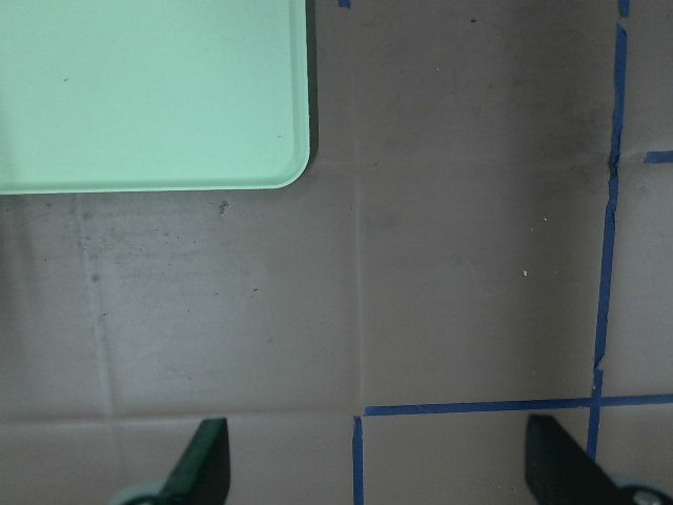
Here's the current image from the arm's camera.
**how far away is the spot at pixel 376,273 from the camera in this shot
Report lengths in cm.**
Somewhere near 45.8 centimeters.

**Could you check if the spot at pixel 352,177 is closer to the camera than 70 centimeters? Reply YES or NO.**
YES

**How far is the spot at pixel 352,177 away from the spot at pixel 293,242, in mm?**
My estimate is 81 millimeters.

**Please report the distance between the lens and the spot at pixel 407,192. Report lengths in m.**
The spot at pixel 407,192 sits about 0.443 meters away.

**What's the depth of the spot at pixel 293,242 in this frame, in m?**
Around 0.450 meters.

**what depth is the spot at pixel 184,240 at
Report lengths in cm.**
44.8 centimeters.

